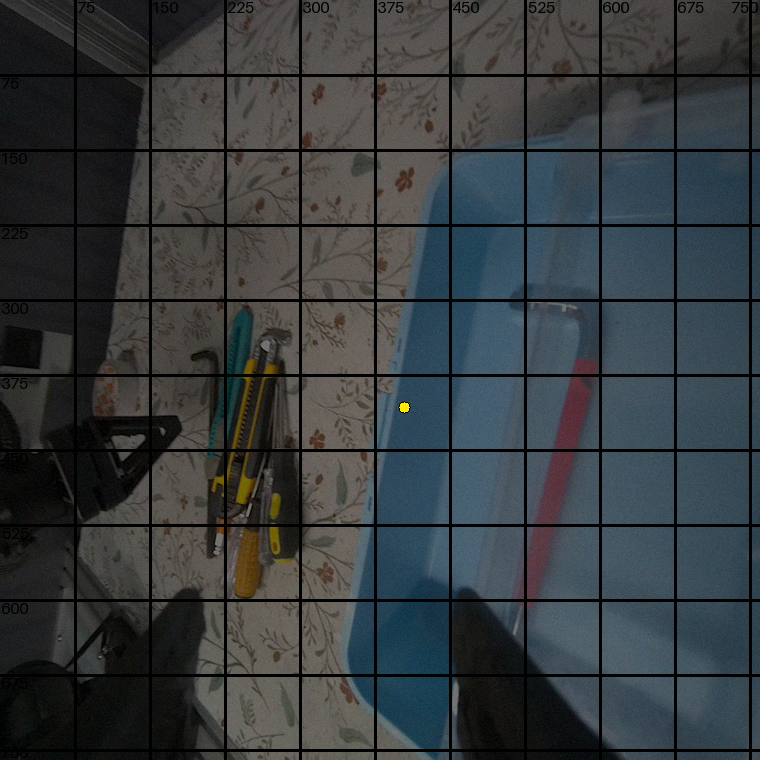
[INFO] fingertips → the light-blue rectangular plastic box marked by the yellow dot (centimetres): 14.4
